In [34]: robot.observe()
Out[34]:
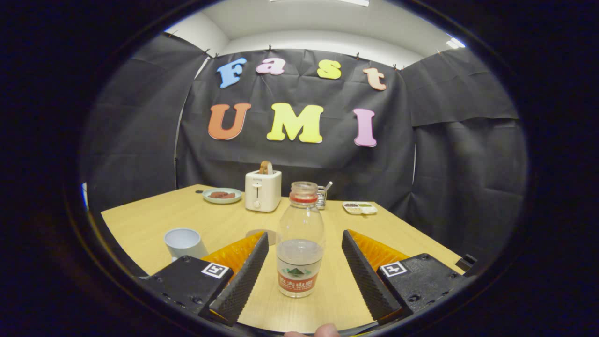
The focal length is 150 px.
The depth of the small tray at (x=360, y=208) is 60 cm.
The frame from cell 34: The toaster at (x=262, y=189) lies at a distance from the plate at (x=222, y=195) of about 26 cm.
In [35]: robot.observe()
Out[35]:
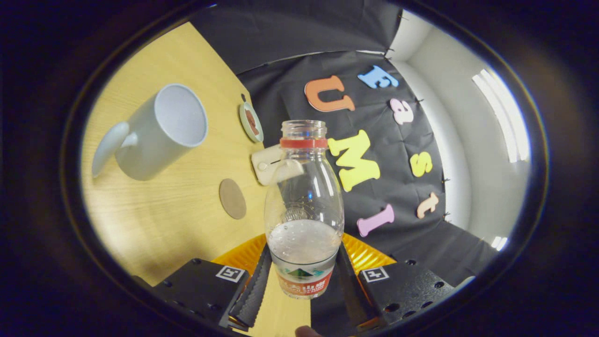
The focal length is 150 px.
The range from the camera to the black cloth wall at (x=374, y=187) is 88 cm.
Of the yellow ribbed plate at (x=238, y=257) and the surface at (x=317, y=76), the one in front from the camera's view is the yellow ribbed plate at (x=238, y=257).
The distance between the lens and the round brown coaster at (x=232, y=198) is 32 cm.
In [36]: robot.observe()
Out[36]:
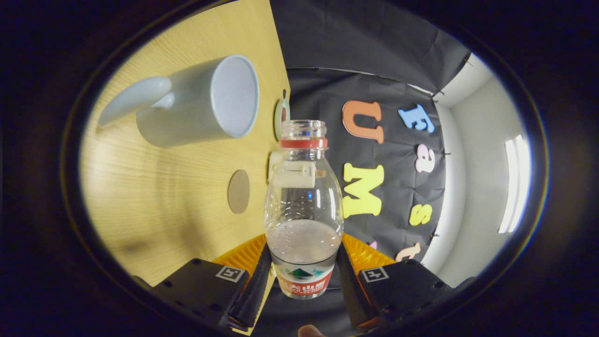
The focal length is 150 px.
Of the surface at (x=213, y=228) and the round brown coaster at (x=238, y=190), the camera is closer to the surface at (x=213, y=228).
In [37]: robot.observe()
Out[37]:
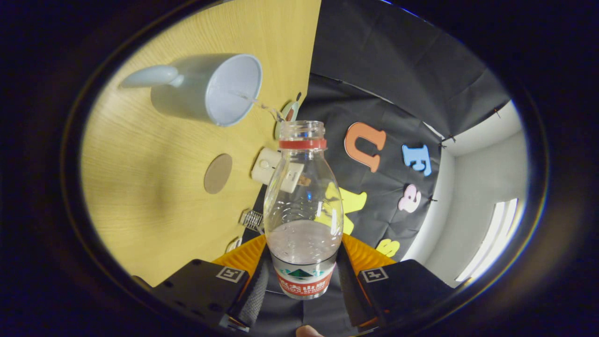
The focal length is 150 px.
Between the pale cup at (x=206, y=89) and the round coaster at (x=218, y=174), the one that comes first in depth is the pale cup.
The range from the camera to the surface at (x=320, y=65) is 79 cm.
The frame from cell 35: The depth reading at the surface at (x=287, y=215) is 10 cm.
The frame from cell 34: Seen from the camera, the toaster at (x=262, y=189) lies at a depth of 54 cm.
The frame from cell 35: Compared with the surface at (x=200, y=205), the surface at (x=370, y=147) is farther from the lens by 67 cm.
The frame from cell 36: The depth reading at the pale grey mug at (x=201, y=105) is 6 cm.
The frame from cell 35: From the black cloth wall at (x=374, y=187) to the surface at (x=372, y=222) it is 27 cm.
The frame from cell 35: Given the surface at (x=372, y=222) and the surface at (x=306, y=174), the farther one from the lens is the surface at (x=372, y=222).
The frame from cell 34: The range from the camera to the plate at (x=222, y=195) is 64 cm.
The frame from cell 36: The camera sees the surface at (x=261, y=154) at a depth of 42 cm.
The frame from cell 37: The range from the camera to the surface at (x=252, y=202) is 62 cm.
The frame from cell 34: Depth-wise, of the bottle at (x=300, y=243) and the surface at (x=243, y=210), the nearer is the bottle at (x=300, y=243).
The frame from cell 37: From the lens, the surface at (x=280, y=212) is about 10 cm away.
